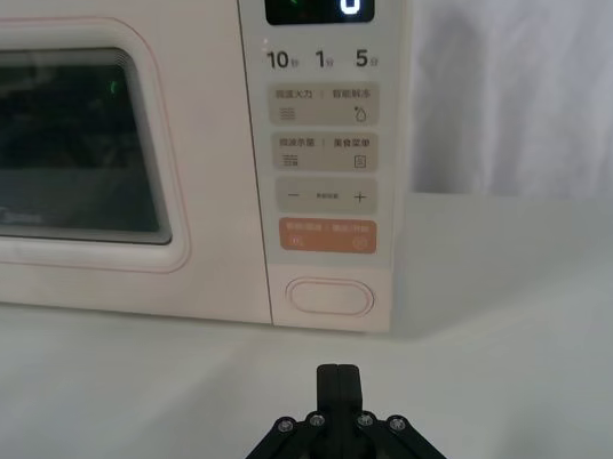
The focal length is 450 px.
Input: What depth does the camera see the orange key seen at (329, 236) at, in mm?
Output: 272
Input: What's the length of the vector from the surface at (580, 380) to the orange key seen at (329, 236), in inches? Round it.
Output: 7
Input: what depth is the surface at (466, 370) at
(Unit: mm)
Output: 293
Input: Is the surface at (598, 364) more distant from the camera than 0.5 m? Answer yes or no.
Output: No
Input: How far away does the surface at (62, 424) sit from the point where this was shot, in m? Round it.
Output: 0.27
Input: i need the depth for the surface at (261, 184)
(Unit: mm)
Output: 263
